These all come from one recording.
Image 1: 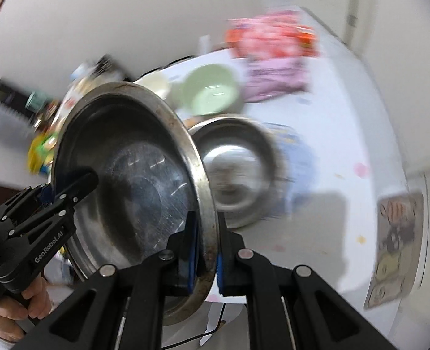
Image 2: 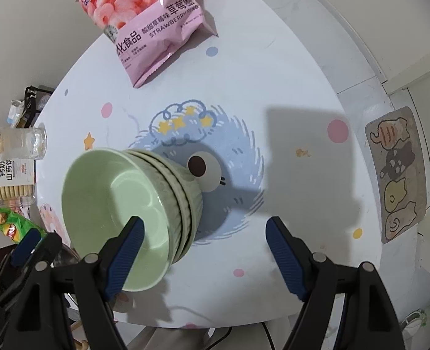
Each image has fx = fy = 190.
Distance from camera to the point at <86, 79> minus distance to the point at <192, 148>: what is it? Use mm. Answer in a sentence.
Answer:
The point at <86, 79> is farther by 41 millimetres.
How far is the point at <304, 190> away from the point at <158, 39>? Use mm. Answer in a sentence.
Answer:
I get 214 millimetres.
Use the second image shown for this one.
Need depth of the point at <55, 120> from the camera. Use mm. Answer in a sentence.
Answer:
That's 280 millimetres.
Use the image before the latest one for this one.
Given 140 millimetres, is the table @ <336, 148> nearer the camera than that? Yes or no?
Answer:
no
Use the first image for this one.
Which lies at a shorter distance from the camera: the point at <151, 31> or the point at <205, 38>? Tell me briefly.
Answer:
The point at <151, 31>.
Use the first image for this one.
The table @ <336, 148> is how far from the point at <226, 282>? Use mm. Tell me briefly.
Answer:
~303 millimetres
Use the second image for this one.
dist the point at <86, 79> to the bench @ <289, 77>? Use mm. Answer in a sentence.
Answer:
That's roughly 317 millimetres.
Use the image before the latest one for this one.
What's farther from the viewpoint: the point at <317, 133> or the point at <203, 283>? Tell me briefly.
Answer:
the point at <317, 133>
